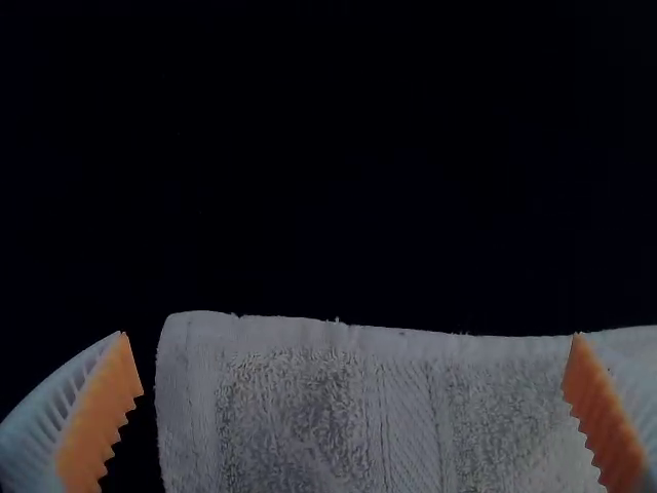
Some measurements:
farther from viewpoint point x=425, y=347 vs point x=261, y=439 - point x=425, y=347
sensor-to-point x=333, y=324 distance - 163 mm
distance point x=516, y=440 to point x=333, y=324 - 68 mm
depth of point x=386, y=433 - 153 mm
